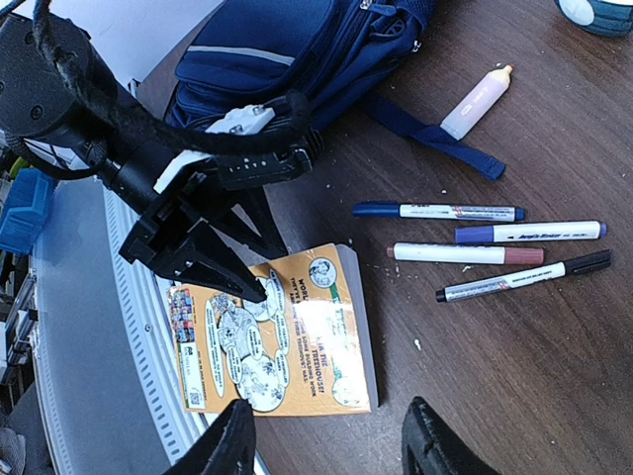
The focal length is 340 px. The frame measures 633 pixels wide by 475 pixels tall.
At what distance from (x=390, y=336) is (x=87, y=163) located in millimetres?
252

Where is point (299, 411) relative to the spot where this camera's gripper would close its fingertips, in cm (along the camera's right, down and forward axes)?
(-1.9, 8.4, 14.8)

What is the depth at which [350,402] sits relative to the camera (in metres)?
0.228

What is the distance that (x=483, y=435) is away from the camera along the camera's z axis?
196 mm

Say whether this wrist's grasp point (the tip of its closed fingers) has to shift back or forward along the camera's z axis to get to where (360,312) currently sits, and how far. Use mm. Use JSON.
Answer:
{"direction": "forward", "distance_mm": 159}

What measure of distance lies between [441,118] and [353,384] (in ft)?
0.791

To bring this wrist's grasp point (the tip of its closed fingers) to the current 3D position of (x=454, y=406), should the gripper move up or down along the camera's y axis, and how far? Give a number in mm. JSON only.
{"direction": "down", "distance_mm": 72}

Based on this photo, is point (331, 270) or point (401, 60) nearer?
point (331, 270)

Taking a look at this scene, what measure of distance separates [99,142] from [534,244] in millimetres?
307

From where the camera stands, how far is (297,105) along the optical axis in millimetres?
156

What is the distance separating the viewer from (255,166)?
0.514 ft

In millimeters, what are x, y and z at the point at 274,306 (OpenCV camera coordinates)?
(-39, 59, 273)

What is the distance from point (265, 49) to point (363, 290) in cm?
26.5

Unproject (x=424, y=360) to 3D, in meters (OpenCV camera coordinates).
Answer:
(0.078, 0.095, 0.234)

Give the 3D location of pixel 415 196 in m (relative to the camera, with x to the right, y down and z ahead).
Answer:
(0.080, -0.033, 0.276)

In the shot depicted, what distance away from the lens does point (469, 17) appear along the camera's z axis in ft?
0.992

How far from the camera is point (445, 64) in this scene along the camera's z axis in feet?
0.979

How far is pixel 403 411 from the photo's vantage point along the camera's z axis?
0.228 meters

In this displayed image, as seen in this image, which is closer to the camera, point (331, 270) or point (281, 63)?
point (331, 270)

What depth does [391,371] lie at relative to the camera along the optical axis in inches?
9.55

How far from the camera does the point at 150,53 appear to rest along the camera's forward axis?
0.640 m

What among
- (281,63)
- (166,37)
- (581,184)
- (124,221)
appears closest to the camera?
(581,184)

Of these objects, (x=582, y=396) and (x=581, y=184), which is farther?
(x=581, y=184)

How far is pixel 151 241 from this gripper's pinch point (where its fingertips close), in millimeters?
144

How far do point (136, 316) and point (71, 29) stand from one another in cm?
37.5

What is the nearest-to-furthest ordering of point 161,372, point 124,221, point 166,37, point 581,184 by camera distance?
1. point 581,184
2. point 161,372
3. point 124,221
4. point 166,37

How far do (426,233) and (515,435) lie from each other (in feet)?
0.576
